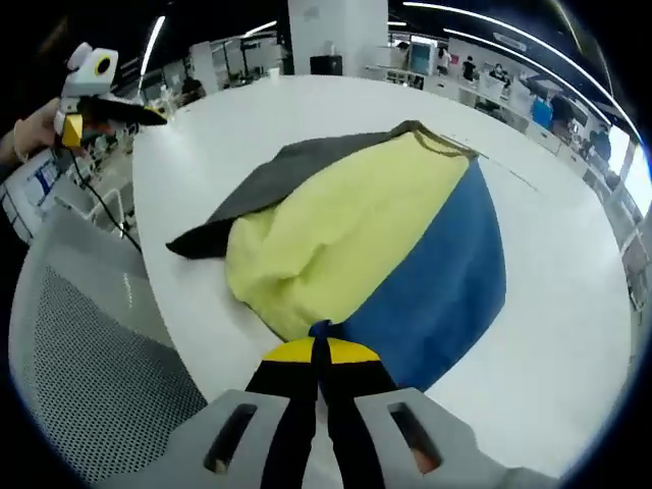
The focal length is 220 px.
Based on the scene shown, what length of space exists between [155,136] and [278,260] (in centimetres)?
100.5

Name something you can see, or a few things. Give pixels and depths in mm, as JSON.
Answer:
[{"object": "garment", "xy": [367, 245], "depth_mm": 196}]

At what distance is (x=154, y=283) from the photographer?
0.617 feet

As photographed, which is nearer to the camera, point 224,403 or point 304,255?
point 224,403

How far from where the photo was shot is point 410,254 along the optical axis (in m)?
0.17

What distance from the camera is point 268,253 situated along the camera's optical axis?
0.15 m

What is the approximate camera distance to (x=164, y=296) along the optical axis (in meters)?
0.18

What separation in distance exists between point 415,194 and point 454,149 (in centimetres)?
19.6

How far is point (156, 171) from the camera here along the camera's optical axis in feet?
1.23

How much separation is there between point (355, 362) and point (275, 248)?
0.341ft

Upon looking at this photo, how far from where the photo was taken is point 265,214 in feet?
0.71

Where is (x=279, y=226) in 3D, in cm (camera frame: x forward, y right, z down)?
(17.0, -3.4, -1.5)

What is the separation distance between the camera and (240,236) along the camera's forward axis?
18.1 cm

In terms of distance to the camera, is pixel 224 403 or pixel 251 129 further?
pixel 251 129

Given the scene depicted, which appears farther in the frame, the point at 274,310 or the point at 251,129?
the point at 251,129

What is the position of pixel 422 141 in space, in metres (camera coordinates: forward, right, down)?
(0.337, 0.186, -0.194)

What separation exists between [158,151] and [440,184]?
0.74 meters

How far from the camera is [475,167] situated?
0.26 metres
